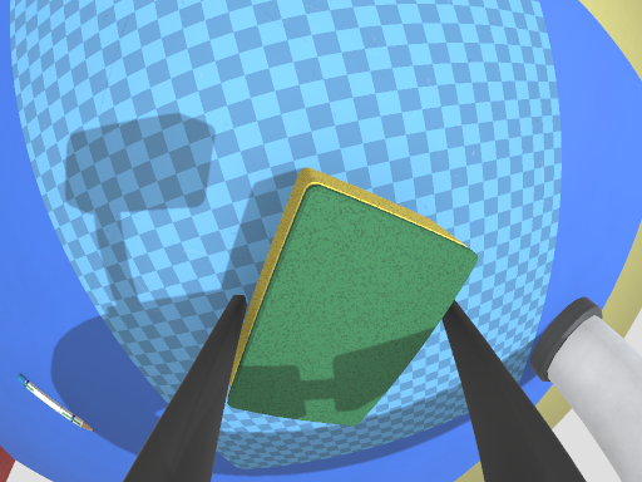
In the end effector's own frame, reaching the pencil takes a move of 26.5 centimetres to the left, 12.4 centimetres down and 3.8 centimetres back.
Of point (x=162, y=34) and the sponge, the one the claw is nearest to is the sponge.
Depth aside, aligning with point (x=576, y=160) needs a move of 15.5 centimetres to the right and 7.0 centimetres up.
Along the gripper's pointing direction, point (x=576, y=160) lies ahead of the fingertips by 4.2 centimetres.
Point (x=309, y=82) has a depth from the camera of 10.3 centimetres.
